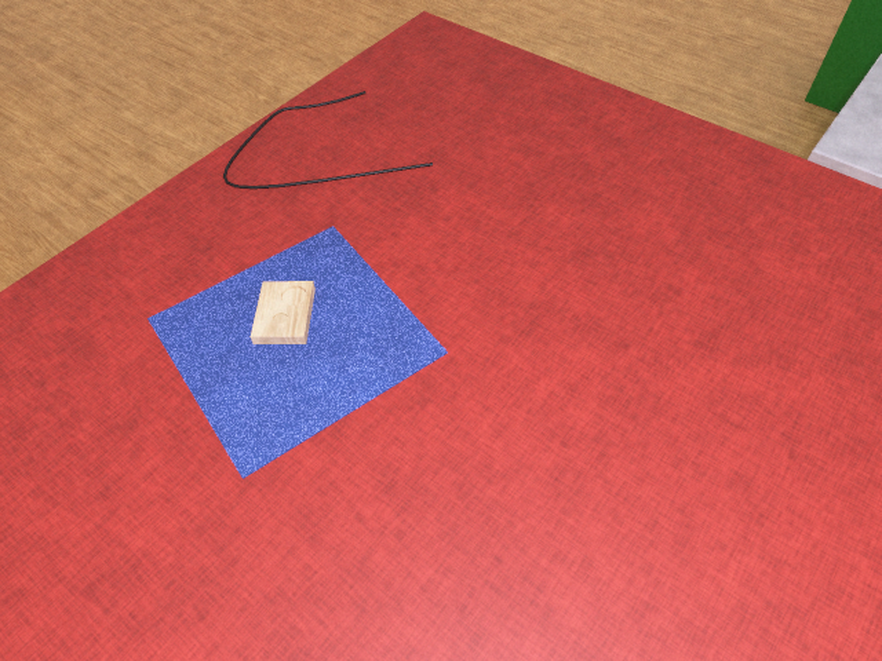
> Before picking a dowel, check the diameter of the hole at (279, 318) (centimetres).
2
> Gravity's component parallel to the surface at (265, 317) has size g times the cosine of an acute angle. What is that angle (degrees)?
89
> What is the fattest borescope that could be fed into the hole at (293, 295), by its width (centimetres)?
3
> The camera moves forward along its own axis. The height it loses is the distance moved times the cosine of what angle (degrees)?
37
